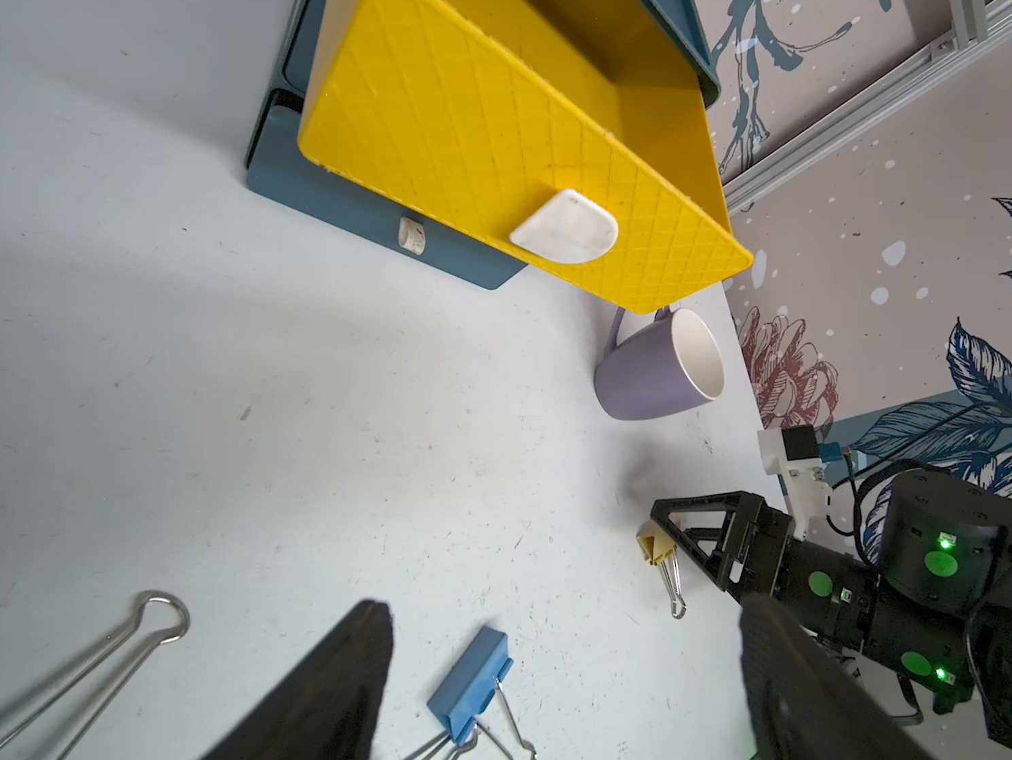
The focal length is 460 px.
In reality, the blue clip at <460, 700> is 2.9cm wide.
